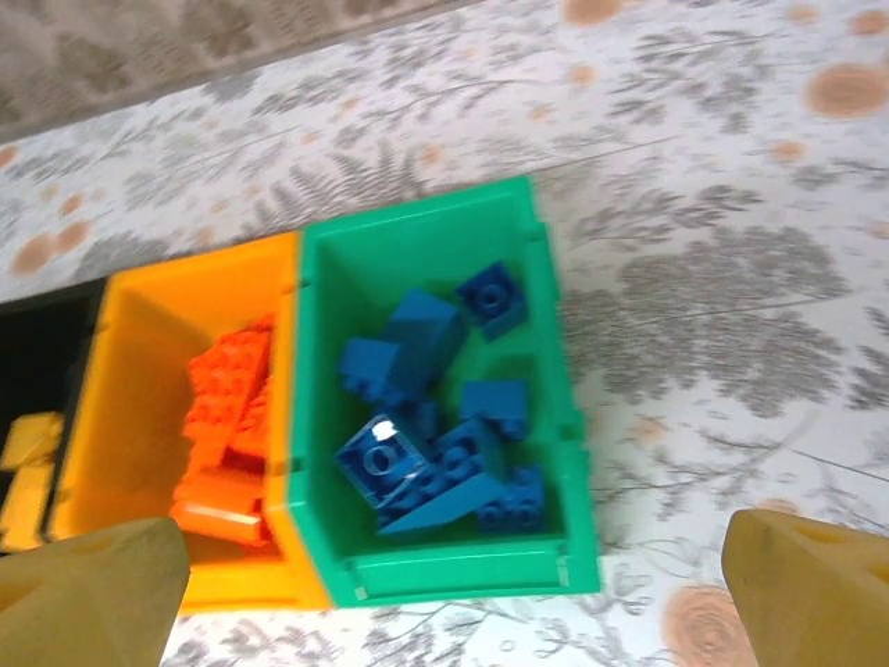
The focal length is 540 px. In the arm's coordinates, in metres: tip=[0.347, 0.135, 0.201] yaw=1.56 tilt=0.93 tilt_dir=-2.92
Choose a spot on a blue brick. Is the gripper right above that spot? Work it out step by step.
Blue brick: pixel (492, 295)
Where the gripper would land: (558, 573)
Error right in the image ≈ -0.024 m
Error up in the image ≈ 0.143 m
Image right, in the arm's axes = (cos(yaw), sin(yaw)) = (cos(1.56), sin(1.56)) = (0.011, 1.000)
Image up, in the arm's axes = (-sin(yaw), cos(yaw)) = (-1.000, 0.011)
Move = error right × image right + error up × image up = -0.024 × (0.011, 1.000) + 0.143 × (-1.000, 0.011) = (-0.143, -0.022) m
New position = tip + move = (0.347, 0.135) + (-0.143, -0.022) = (0.204, 0.113) m
Distance to move = √((-0.143)² + (-0.022)²) = 0.145 m
Lined up (within 0.02 m)? 0.145 ≥ 0.02, so no
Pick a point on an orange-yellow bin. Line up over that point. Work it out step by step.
Orange-yellow bin: pixel (164, 313)
Where the gripper would land: (558, 573)
Error right in the image ≈ -0.218 m
Error up in the image ≈ 0.148 m
Image right, in the arm's axes = (cos(yaw), sin(yaw)) = (cos(1.56), sin(1.56)) = (0.011, 1.000)
Image up, in the arm's axes = (-sin(yaw), cos(yaw)) = (-1.000, 0.011)
Move = error right × image right + error up × image up = -0.218 × (0.011, 1.000) + 0.148 × (-1.000, 0.011) = (-0.150, -0.216) m
New position = tip + move = (0.347, 0.135) + (-0.150, -0.216) = (0.197, -0.081) m
Distance to move = √((-0.150)² + (-0.216)²) = 0.263 m
Already lined up (within 0.02 m)? 0.263 ≥ 0.02, so no
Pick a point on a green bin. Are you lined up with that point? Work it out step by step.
Green bin: pixel (366, 257)
Where the gripper would land: (558, 573)
Error right in the image ≈ -0.084 m
Error up in the image ≈ 0.156 m
Image right, in the arm's axes = (cos(yaw), sin(yaw)) = (cos(1.56), sin(1.56)) = (0.011, 1.000)
Image up, in the arm's axes = (-sin(yaw), cos(yaw)) = (-1.000, 0.011)
Move = error right × image right + error up × image up = -0.084 × (0.011, 1.000) + 0.156 × (-1.000, 0.011) = (-0.157, -0.082) m
New position = tip + move = (0.347, 0.135) + (-0.157, -0.082) = (0.190, 0.053) m
Distance to move = √((-0.157)² + (-0.082)²) = 0.177 m
Lined up (within 0.02 m)? 0.177 ≥ 0.02, so no
